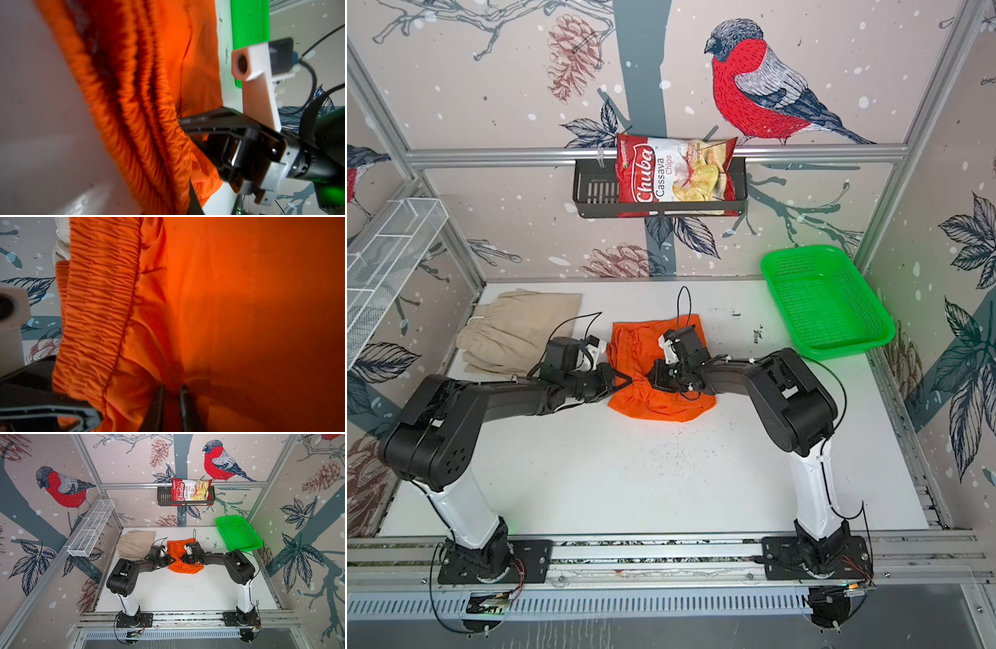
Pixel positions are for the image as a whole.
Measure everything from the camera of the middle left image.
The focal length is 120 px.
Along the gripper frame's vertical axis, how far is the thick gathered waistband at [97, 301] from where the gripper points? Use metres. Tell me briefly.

The thick gathered waistband at [97, 301] is 0.062m up.

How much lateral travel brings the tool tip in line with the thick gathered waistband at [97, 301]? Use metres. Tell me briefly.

Best guess: 0.052m left.

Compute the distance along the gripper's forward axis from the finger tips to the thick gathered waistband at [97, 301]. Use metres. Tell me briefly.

Estimated 0.023m.

